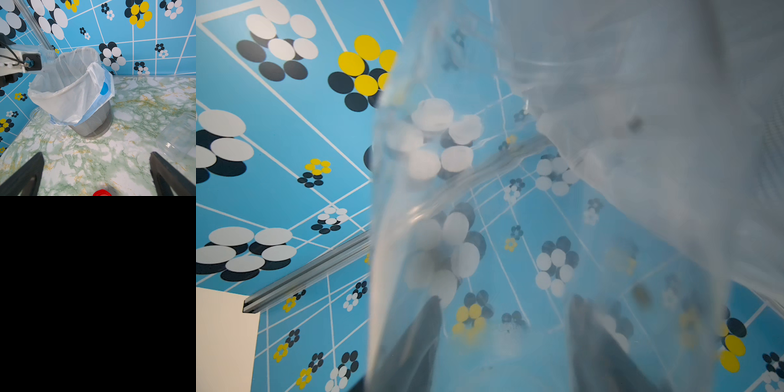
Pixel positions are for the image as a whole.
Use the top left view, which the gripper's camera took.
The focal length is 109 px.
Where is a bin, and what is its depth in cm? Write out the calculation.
Location: (93, 125)
Edge pixels: (50, 60), (110, 125)
Size in the image = √((110 - 50)² + (125 - 60)²) = 88 px
Real size ≈ 33.4 cm
Distance from the camera = focal length · real size / size in the image = 109 · 33.4 / 88 = 41.4 cm
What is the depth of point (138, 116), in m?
0.446
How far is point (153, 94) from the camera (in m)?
0.494
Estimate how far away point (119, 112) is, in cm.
49.1
